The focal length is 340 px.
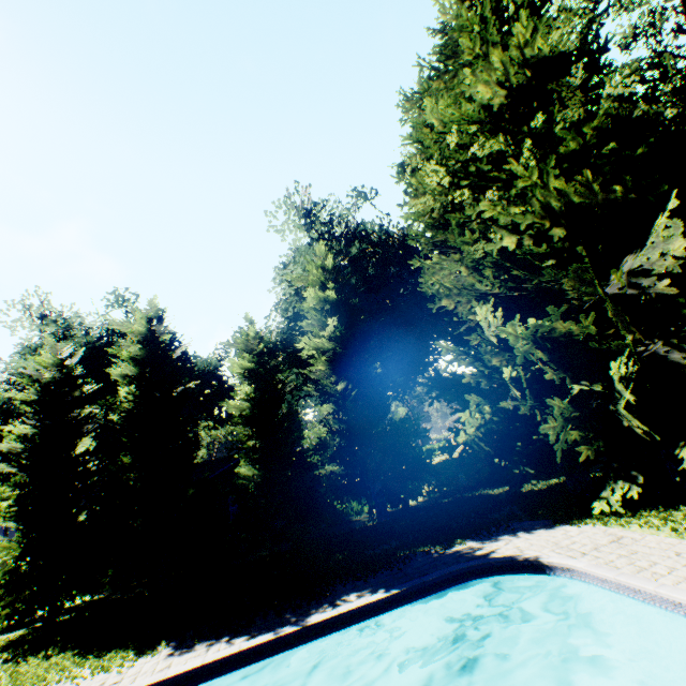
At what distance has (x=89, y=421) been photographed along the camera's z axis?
17.0 m

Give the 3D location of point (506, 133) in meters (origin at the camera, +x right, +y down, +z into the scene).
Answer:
(6.57, -8.42, 13.79)

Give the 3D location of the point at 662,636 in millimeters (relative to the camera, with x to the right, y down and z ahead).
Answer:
(6340, 5809, 6797)

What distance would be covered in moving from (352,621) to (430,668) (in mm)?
2402

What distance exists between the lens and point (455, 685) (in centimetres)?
852

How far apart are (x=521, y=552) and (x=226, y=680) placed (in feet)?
27.6

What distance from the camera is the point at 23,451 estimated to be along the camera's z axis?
15438mm

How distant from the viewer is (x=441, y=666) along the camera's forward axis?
29.7 ft

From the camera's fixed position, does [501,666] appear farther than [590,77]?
No

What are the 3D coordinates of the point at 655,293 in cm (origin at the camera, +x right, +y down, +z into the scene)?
(903, -144, 991)

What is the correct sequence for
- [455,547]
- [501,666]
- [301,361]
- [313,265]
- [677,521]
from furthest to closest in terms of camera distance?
[301,361]
[313,265]
[455,547]
[677,521]
[501,666]

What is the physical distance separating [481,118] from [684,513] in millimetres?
15796

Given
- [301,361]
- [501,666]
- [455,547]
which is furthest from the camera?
[301,361]

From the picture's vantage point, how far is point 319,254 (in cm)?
2239

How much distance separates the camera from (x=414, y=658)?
898cm

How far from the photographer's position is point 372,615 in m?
9.12

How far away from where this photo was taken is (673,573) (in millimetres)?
7176

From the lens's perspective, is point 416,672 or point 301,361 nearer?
point 416,672

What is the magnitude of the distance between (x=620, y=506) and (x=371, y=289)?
24612 millimetres

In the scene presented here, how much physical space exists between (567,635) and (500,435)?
7.02 meters

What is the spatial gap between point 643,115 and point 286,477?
20.0 metres

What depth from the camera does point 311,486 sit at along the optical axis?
16531 mm

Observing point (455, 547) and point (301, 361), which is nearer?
point (455, 547)
